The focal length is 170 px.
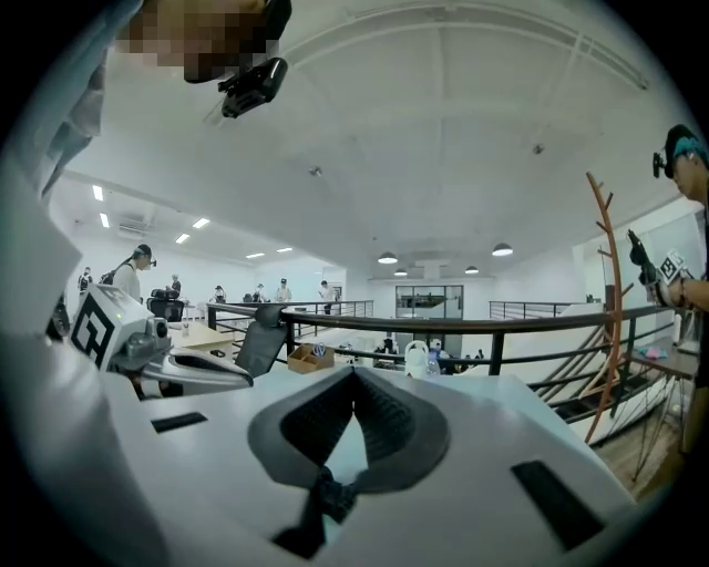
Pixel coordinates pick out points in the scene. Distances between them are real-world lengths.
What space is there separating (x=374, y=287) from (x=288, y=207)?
497.9 centimetres

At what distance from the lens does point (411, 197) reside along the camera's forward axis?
343.7cm

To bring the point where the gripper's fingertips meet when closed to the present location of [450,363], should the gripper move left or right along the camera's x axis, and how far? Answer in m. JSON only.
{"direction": "right", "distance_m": 0.547}

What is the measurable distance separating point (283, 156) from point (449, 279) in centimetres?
690.3

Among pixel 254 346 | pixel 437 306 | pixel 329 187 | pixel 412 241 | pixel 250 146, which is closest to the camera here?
pixel 254 346

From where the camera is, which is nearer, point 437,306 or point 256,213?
point 256,213

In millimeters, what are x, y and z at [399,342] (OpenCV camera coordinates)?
(2103, 2910, 7864)

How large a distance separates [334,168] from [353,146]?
0.613 m

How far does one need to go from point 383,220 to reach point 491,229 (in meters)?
3.331

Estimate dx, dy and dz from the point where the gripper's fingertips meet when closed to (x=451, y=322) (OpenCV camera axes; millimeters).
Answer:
(543, 167, 753)

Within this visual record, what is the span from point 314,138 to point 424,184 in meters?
2.280

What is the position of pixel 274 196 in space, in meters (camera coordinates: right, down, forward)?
(-1.433, -1.520, 2.527)

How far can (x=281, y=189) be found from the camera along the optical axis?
8.645ft

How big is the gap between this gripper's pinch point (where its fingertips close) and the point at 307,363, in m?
0.749

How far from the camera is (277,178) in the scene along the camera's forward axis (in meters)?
2.487

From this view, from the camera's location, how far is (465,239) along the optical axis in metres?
4.883

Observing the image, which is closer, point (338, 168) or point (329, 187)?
point (338, 168)

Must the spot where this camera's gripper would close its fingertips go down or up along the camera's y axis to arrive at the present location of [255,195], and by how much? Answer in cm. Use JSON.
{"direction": "up", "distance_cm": 145.6}

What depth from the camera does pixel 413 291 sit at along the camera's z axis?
6.788 meters

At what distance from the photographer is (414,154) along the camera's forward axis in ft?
7.751

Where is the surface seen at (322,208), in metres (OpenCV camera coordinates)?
(-0.802, -1.785, 3.706)

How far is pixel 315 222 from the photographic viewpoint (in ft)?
11.818

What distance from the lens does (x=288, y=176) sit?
2.674 m

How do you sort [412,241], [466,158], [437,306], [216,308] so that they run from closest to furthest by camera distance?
[216,308] → [466,158] → [412,241] → [437,306]

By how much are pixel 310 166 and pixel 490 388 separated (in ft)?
12.076

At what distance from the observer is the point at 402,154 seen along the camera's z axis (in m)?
2.394

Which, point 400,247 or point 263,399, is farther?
point 400,247
